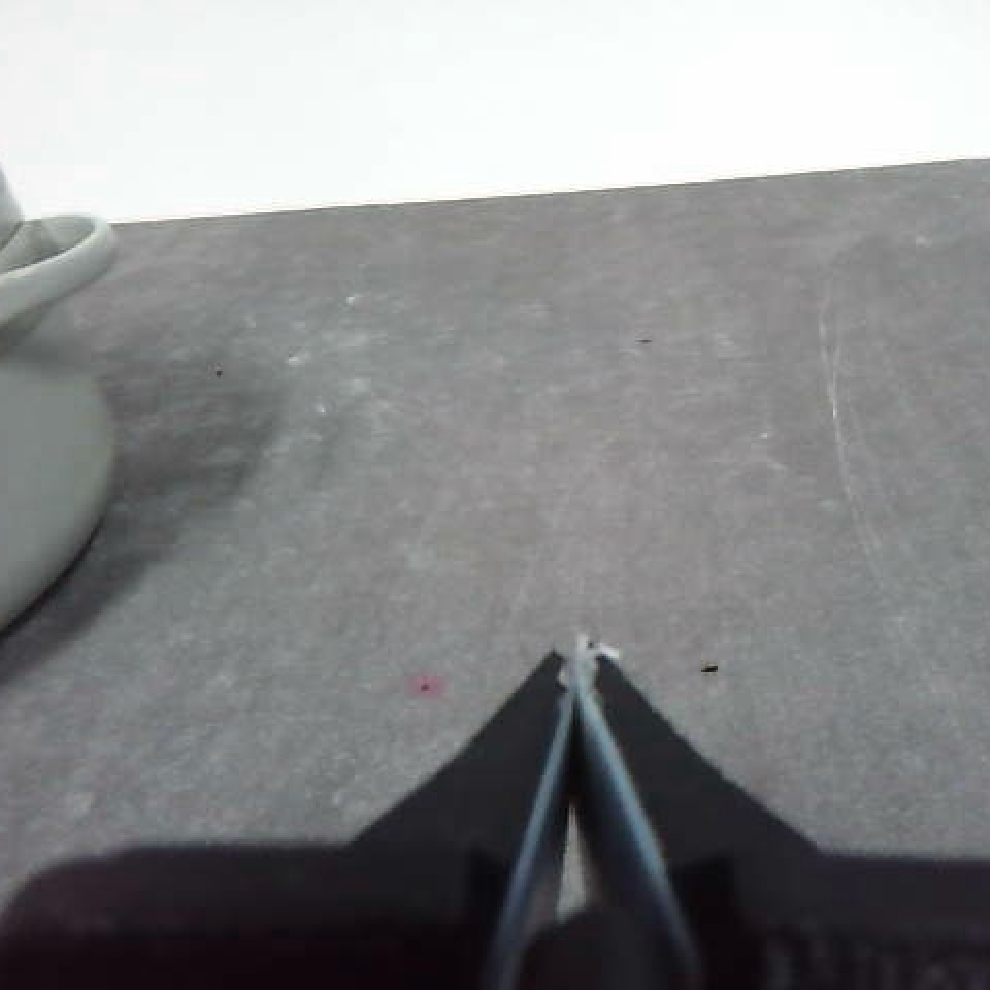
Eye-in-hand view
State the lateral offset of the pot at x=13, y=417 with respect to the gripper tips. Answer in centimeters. From here, 18.0 cm left.
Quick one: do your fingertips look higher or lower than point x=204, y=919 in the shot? The fingertips are higher in the shot.
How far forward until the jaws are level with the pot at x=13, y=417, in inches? Estimated 6.6 in.
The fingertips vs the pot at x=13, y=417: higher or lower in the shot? The fingertips are lower in the shot.
